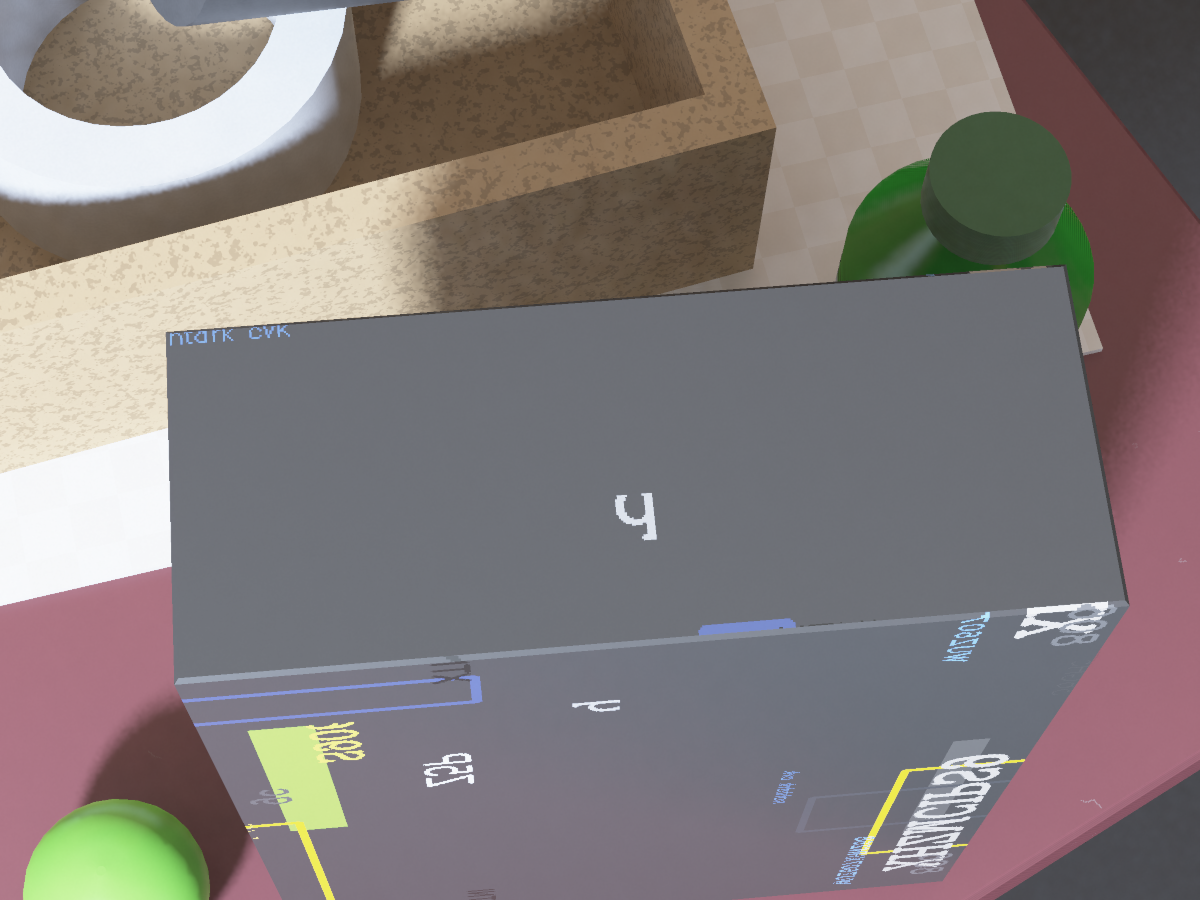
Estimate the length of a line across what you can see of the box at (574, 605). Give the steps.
Actual size: about 15.6 cm
Opposite edges: (173, 636), (1121, 565)
Size in the image = sqrt((1121 - 173)^2 + (636 - 565)^2) = 951 px
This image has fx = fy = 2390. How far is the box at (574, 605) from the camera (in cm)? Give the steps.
Distance = focal length * actual size / size in the image = 2390 * 15.6 / 951 = 39.2 cm
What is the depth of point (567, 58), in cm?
66.8
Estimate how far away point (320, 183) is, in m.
0.64
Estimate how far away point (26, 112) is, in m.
0.60
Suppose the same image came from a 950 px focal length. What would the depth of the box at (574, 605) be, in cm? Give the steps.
Distance = focal length * actual size / size in the image = 950 * 15.6 / 951 = 15.6 cm
